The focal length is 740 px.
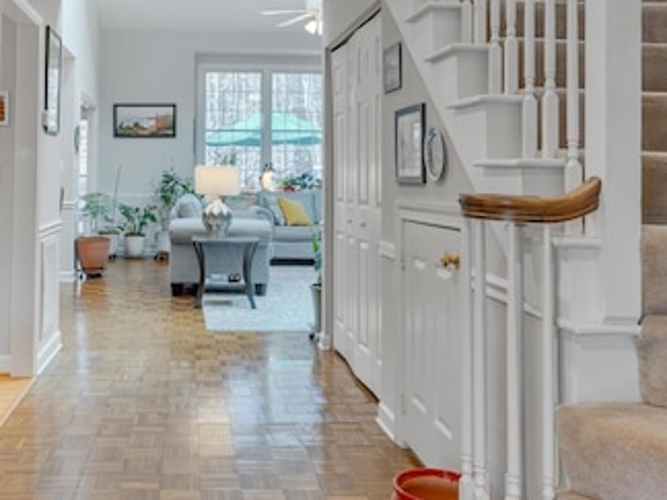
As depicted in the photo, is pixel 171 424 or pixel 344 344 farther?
pixel 344 344

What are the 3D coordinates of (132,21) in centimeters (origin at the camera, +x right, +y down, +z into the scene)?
(-264, -301, 946)

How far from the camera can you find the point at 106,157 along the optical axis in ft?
31.7

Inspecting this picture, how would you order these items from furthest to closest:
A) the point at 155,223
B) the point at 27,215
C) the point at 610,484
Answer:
the point at 155,223, the point at 27,215, the point at 610,484

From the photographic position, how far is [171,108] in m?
9.80

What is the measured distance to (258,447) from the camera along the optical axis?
3.08 meters

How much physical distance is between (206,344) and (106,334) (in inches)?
31.4

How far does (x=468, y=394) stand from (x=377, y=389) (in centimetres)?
189

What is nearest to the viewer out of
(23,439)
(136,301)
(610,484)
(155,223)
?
(610,484)

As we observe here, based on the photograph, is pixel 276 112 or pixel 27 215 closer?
pixel 27 215

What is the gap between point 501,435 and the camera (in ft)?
7.12

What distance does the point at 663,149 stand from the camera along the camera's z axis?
89.8 inches

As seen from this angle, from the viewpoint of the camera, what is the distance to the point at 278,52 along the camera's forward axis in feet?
33.0

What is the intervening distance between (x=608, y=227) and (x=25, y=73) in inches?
128

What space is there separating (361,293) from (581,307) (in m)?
2.42

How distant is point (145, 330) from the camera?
207 inches

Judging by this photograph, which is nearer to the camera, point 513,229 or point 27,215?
point 513,229

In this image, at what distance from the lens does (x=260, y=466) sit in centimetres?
288

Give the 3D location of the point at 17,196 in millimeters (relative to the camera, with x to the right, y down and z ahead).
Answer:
(-1698, -287, 3880)

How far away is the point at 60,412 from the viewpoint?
11.3 ft

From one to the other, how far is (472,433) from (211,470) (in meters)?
1.32

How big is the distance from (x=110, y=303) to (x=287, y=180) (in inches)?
158

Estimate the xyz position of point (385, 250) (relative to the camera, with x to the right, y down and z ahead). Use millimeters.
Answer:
(239, -4, 3467)
